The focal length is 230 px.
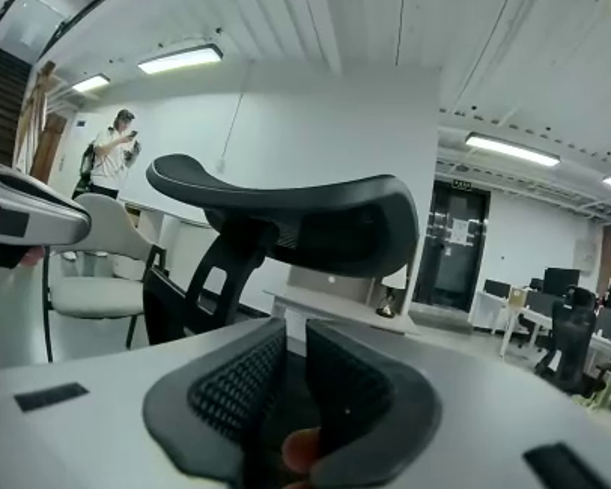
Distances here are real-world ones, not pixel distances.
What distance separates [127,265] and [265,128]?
1.86m

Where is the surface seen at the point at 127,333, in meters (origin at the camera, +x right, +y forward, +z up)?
(-1.086, 1.164, -0.591)

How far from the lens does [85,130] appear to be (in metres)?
2.70

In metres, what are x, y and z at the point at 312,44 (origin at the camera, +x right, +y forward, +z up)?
(0.095, 1.680, 1.894)

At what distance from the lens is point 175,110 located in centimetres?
225.4

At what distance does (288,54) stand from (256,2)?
677mm

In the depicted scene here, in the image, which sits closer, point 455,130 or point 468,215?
point 455,130

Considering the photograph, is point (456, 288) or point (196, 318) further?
point (456, 288)

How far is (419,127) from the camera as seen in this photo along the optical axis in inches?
65.56

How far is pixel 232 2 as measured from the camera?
1231 millimetres

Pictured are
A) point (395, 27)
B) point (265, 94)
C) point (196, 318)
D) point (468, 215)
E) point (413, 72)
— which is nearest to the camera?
point (196, 318)

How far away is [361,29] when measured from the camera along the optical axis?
1.39 m

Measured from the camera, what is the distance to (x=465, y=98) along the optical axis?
1868 millimetres

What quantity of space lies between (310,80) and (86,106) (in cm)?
464.8

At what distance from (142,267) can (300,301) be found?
154.0 centimetres

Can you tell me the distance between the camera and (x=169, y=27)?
4.876 feet

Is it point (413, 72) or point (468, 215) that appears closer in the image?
point (413, 72)

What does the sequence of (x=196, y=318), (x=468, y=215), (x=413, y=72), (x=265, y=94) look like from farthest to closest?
(x=468, y=215) → (x=265, y=94) → (x=413, y=72) → (x=196, y=318)

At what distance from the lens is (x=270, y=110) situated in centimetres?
196.5

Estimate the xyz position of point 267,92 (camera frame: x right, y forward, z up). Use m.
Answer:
(-0.379, 1.977, 1.539)

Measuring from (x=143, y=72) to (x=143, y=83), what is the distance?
0.18 metres

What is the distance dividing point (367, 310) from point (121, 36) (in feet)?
12.72

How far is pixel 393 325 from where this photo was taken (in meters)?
1.36
